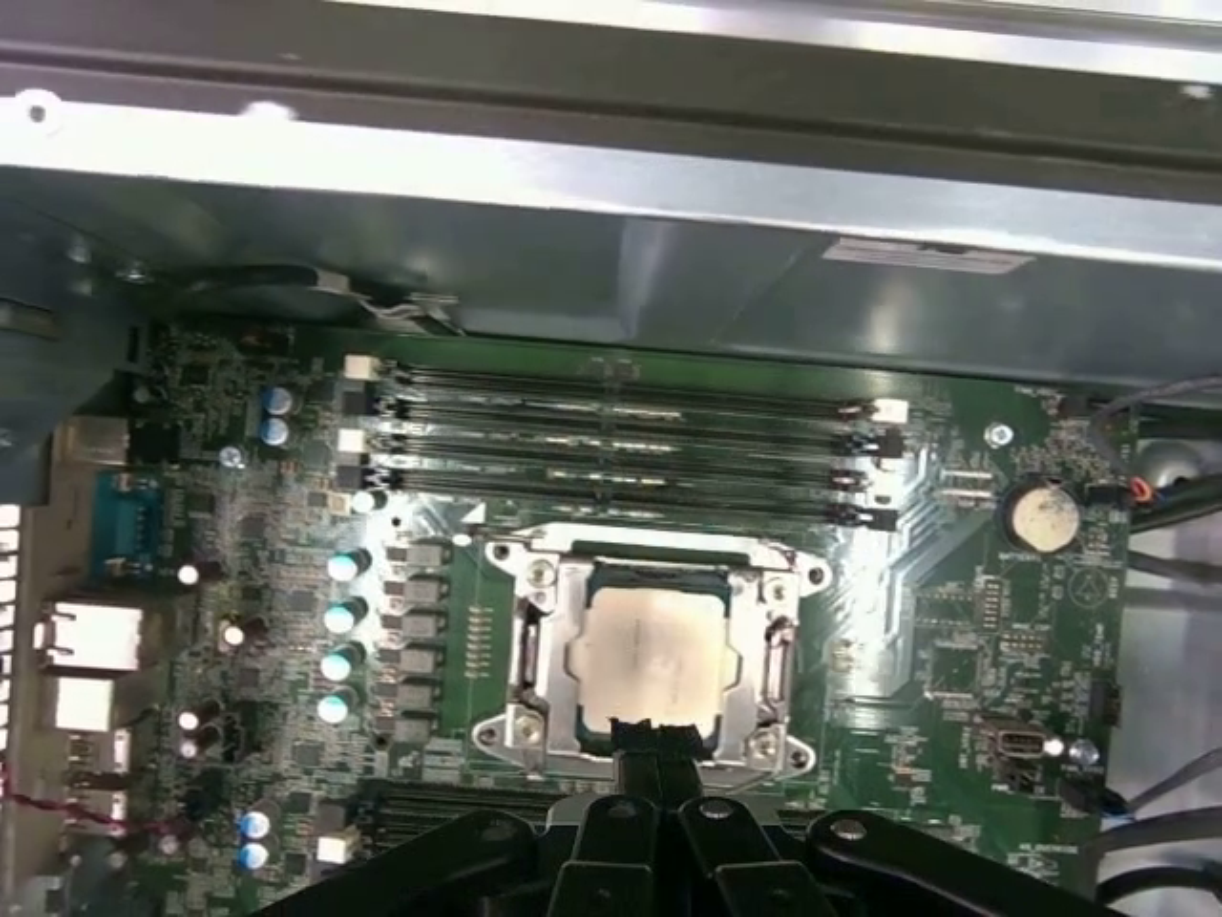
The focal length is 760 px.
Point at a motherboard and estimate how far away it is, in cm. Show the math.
Pixel: (413, 562)
Opposite edges: (55, 610), (1113, 666)
Size in pixels = √((1113 − 55)² + (666 − 610)²) = 1059 px
Real size ≈ 30.6 cm
Distance = focal length × real size ÷ size in pixels = 760 × 30.6 ÷ 1059 = 22.0 cm
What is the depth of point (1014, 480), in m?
0.231
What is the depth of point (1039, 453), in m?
0.231
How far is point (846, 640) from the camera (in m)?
0.231
